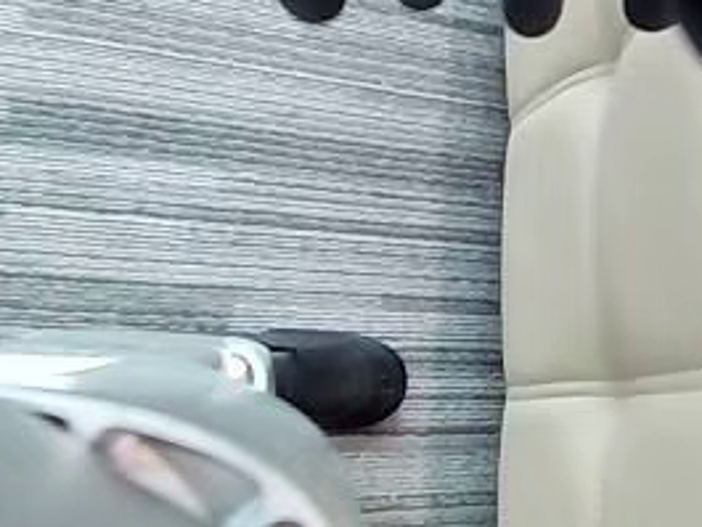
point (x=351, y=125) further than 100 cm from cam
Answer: nope
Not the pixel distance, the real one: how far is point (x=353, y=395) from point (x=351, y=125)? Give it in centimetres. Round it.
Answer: 20 cm
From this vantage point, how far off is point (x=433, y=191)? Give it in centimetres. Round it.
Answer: 62 cm
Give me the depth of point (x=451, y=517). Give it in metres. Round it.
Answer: 0.59 m
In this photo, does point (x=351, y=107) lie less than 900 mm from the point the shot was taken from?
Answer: yep
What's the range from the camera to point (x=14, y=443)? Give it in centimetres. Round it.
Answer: 19 cm
